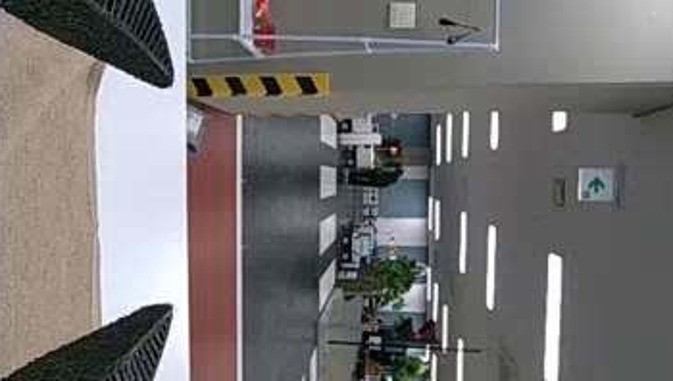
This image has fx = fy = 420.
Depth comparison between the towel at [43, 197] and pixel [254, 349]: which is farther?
pixel [254, 349]
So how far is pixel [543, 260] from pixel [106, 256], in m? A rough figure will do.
around 4.53 m
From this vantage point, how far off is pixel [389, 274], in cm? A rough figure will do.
around 889 cm
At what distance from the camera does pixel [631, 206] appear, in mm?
around 2679 mm
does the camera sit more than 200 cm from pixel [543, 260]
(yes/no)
yes
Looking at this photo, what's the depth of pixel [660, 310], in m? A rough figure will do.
around 2.37 m
